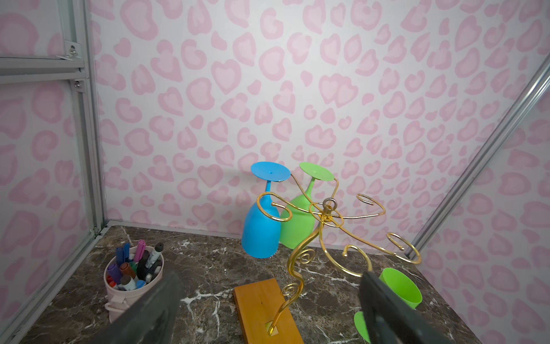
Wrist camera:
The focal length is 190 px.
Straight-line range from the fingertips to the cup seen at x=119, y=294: 37.1 cm.
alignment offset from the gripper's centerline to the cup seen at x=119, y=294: 25.2 cm left; 23.3 cm down.
